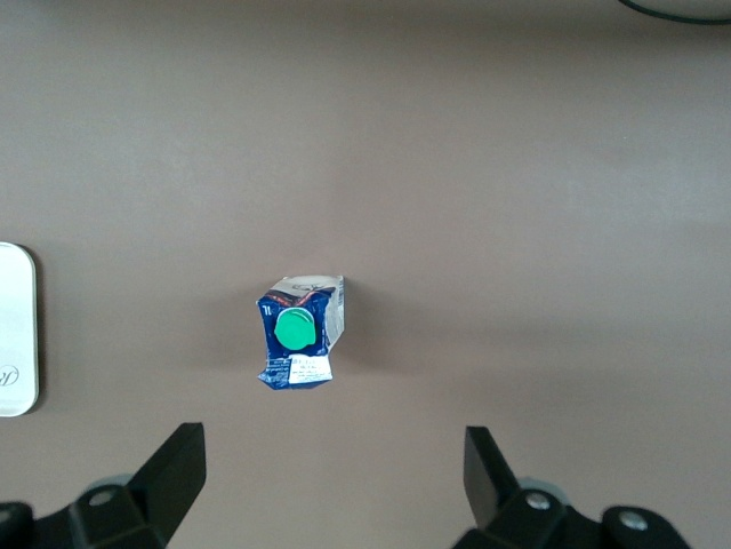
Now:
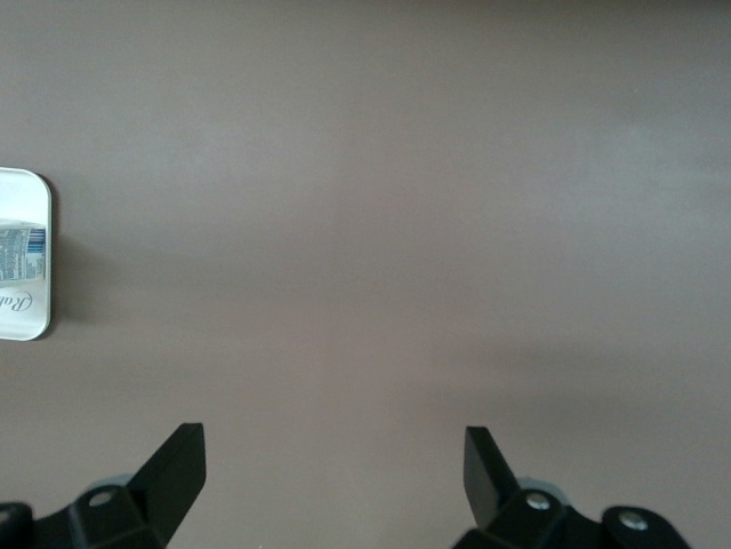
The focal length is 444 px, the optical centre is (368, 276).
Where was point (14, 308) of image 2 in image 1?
[0, 383]
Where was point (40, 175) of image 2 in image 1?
[22, 246]
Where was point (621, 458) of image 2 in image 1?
[627, 499]
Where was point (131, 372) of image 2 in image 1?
[126, 440]
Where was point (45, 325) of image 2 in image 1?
[34, 397]
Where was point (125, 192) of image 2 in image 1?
[111, 259]
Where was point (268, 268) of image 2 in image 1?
[263, 328]
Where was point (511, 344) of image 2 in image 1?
[511, 393]
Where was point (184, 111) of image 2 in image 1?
[169, 174]
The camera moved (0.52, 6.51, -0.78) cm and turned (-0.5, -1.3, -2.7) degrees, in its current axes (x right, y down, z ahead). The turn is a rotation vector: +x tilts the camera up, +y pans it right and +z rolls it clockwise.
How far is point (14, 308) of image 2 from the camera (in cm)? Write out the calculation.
Same point in image 1: (0, 383)
Lens distortion: small
With the camera's turn undone = (0, 383) rotated by (0.5, 1.3, 2.7) degrees = (13, 360)
Disparity in y = 360 - 308 = 52 px
Pixels from centre = 360 - 276 = 84 px
Depth = (focal length × move down - pixels from centre × move ahead) / disparity = (444 × 6.51 - 84 × (-0.78)) / 52 = (2890.44 - (-65.52)) / 52 = 2955.96 / 52 = 56.8 cm
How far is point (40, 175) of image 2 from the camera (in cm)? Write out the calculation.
Same point in image 1: (22, 246)
Lens distortion: small
With the camera's turn undone = (22, 246) rotated by (0.5, 1.3, 2.7) degrees = (39, 227)
Disparity in y = 227 - 175 = 52 px
Pixels from centre = 227 - 276 = -49 px
Depth = (focal length × move down - pixels from centre × move ahead) / disparity = (444 × 6.51 - (-49) × (-0.78)) / 52 = (2890.44 - 38.22) / 52 = 2852.22 / 52 = 54.9 cm
